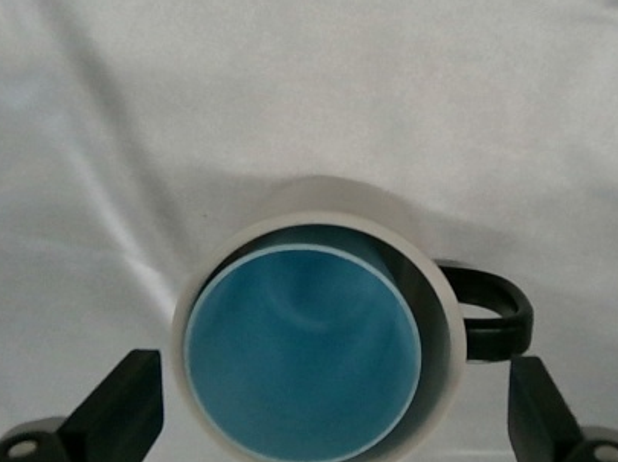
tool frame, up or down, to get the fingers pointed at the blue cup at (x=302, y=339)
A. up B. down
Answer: B
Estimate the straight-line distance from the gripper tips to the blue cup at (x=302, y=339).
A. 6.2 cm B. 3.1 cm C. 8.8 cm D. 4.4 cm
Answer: C
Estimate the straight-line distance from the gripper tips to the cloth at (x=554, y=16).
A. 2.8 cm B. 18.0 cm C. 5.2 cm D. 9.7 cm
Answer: B
